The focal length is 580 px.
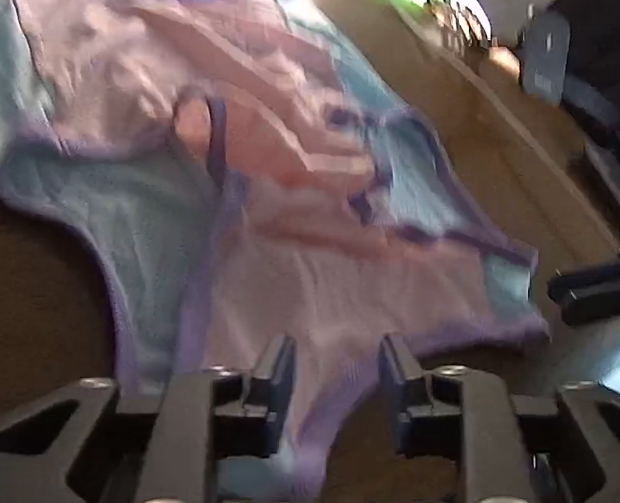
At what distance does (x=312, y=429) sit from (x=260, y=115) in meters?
0.16

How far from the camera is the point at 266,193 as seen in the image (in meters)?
0.27

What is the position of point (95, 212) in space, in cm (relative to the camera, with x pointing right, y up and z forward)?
(-8.5, 1.4, 21.9)

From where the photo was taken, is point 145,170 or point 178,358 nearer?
point 178,358

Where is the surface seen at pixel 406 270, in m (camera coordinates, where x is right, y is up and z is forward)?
(0.048, -0.010, 0.287)

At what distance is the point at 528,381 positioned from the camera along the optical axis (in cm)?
28.1

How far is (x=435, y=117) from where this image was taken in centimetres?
43.2

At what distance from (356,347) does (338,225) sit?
6.7 cm

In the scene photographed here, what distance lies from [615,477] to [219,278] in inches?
7.11

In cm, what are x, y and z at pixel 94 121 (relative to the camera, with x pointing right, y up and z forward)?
(-9.9, 5.8, 24.7)

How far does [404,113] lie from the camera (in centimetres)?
38.9

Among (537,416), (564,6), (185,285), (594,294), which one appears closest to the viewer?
(537,416)

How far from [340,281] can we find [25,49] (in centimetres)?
19.1

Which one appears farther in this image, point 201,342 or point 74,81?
point 74,81

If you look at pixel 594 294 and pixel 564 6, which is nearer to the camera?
pixel 594 294

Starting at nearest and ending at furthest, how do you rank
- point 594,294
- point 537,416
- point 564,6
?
point 537,416
point 594,294
point 564,6

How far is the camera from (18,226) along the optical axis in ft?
0.65

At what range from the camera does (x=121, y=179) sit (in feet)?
0.77

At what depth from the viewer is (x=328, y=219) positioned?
27.8 centimetres

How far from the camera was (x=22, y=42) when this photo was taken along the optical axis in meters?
0.25

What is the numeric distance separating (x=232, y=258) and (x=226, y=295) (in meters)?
0.02

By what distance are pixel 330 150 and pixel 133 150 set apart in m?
0.11

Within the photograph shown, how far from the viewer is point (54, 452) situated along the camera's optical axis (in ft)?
0.23
